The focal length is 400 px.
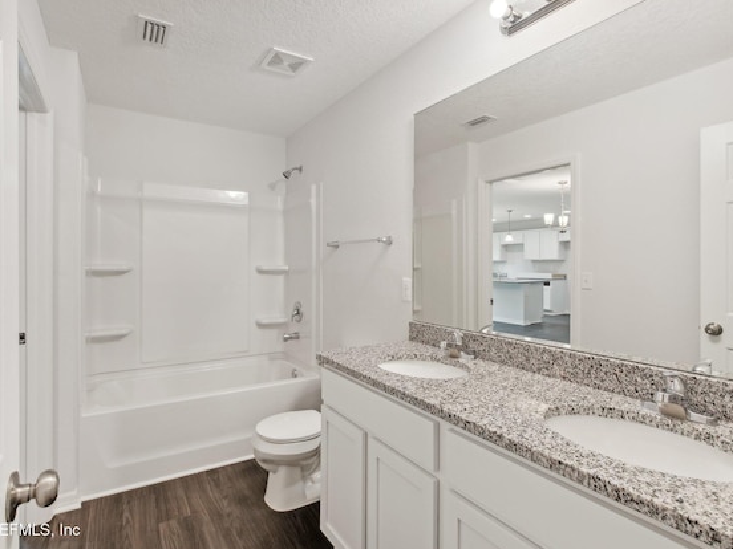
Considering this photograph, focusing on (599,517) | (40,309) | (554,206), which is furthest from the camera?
(40,309)

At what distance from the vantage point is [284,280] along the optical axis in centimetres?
366

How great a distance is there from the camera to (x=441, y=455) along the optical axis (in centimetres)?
117

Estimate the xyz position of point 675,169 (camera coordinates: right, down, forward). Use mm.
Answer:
(900, -309, 1186)

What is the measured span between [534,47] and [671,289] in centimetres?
102

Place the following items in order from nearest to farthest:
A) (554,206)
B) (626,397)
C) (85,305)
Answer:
(626,397) < (554,206) < (85,305)

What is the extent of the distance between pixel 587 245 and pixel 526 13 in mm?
923

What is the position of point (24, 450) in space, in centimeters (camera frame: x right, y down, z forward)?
(-164, 84, 189)

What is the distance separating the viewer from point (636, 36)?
4.22 ft

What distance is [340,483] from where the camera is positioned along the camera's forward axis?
1.62m

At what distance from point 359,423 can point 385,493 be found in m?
0.25

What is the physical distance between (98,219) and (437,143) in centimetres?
248

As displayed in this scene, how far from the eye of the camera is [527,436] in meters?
0.94

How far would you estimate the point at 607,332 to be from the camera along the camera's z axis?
136 cm

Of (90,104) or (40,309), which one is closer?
(40,309)

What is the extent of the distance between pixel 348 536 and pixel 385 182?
1737 millimetres

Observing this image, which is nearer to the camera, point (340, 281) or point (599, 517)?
point (599, 517)

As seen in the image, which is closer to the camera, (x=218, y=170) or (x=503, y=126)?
(x=503, y=126)

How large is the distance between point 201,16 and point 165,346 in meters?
2.31

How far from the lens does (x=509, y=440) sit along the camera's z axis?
940mm

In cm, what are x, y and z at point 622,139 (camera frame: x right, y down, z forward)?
(82, -43, 130)

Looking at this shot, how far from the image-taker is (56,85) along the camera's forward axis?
2086mm

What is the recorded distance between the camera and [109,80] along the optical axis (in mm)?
2440
